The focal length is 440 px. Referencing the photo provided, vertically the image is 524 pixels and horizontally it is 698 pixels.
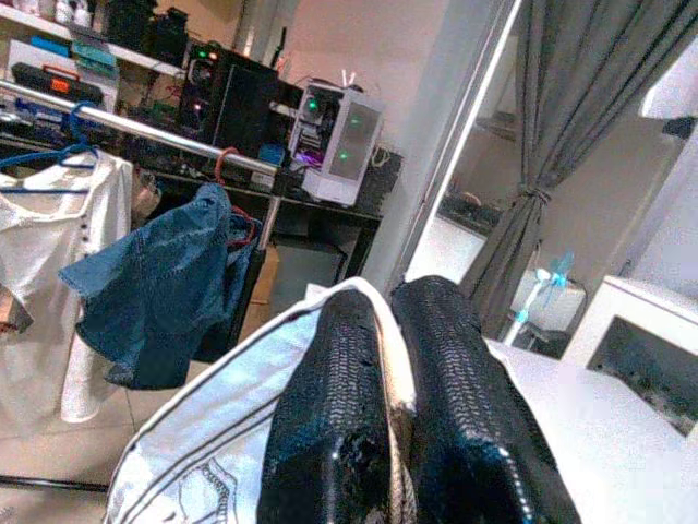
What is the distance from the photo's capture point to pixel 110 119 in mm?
838

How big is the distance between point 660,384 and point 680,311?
19.2cm

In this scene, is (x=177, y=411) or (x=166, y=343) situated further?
(x=166, y=343)

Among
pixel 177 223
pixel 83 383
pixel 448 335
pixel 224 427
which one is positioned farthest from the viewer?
pixel 83 383

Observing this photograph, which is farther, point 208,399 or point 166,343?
point 166,343

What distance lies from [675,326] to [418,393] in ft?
3.956

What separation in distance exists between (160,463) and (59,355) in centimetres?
93.4

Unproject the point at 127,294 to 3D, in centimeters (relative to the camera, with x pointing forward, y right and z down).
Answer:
(74.9, -37.4, 5.8)

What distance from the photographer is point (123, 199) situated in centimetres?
81.4

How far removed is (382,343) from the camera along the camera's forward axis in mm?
80

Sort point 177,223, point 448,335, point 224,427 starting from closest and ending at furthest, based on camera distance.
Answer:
point 448,335
point 224,427
point 177,223

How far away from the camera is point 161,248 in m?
0.766

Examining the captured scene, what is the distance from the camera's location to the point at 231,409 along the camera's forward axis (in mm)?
139

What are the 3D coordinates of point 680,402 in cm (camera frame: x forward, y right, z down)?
(102.8, 77.8, 33.2)

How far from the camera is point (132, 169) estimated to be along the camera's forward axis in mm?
828

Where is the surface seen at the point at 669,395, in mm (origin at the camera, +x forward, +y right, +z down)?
(1047, 768, 323)

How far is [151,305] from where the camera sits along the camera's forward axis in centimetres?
79.2

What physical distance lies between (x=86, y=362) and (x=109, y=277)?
0.350 m

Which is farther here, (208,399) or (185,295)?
(185,295)

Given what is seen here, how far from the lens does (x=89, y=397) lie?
96.2 centimetres

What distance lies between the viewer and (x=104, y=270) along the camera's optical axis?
69.3cm

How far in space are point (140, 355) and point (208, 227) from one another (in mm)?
263

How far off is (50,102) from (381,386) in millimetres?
1009
